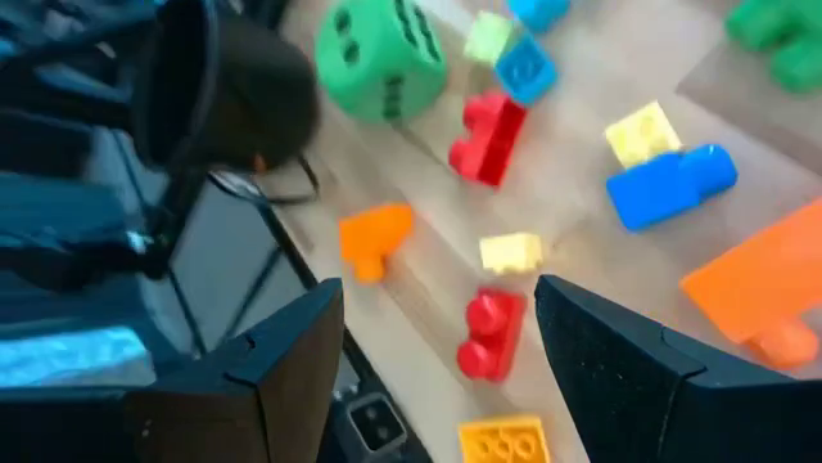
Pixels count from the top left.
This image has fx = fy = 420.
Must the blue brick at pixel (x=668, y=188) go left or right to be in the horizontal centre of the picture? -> left
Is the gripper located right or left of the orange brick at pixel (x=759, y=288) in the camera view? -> left
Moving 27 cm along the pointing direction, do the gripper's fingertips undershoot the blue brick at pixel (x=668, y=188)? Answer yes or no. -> no
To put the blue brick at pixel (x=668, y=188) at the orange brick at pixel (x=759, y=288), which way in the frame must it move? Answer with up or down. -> down
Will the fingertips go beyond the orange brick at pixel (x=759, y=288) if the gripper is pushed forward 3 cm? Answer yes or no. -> no
